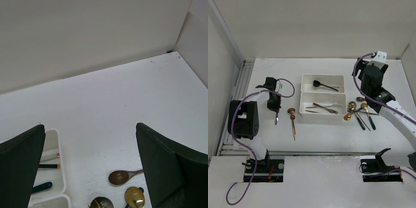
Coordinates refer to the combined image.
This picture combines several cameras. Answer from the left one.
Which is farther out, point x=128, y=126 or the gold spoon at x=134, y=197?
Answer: Point x=128, y=126
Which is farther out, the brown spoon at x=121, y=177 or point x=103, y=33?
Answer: Point x=103, y=33
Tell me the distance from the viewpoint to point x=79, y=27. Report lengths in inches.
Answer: 18.2 inches
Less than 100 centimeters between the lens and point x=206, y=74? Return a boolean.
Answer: True
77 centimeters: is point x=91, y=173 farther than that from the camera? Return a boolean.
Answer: False
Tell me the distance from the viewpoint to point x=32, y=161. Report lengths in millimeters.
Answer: 117 millimeters
